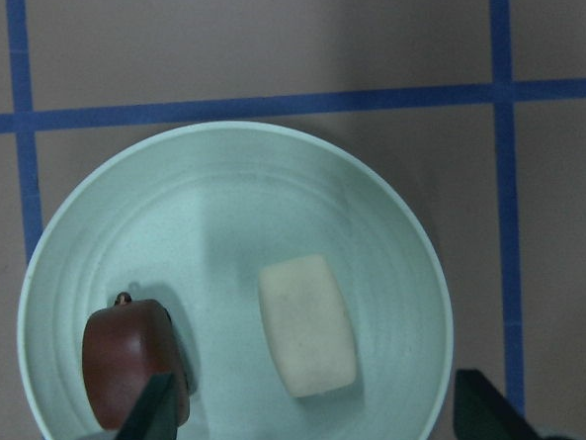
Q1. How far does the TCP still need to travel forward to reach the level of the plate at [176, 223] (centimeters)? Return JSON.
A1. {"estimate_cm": 7.2}

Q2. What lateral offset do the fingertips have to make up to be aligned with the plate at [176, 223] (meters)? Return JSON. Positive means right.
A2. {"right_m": -0.062}

